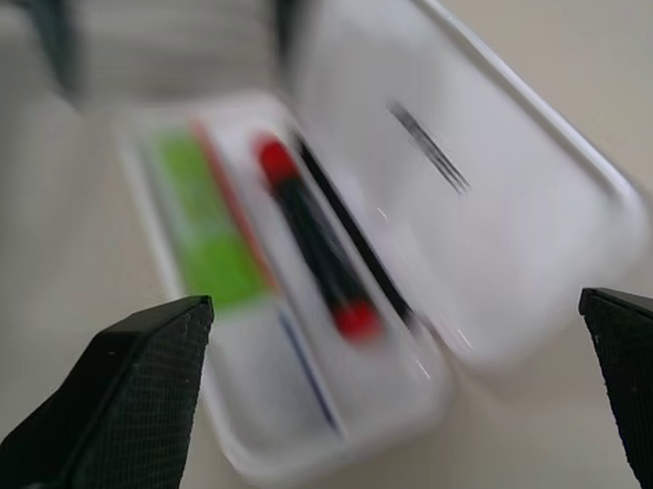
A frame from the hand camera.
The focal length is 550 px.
<question>Do you know how wide the red marker is?
A. 3.6cm
B. 1.8cm</question>
<answer>B</answer>
